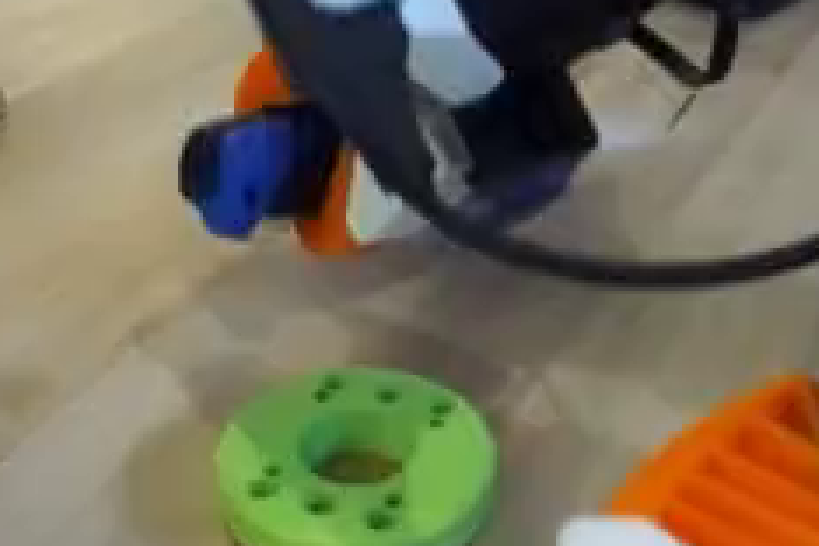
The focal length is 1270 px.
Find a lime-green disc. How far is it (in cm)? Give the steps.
Location: (355, 449)
Edge pixels: (218, 476), (495, 476)
Span in the image = 495 − 218 = 277 px
Actual span ≈ 8.6 cm
Distance = focal length × actual span ÷ span in the image = 1270 × 8.6 ÷ 277 = 39.4 cm
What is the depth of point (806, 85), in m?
0.70
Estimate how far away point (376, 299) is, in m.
0.51
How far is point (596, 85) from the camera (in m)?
0.69
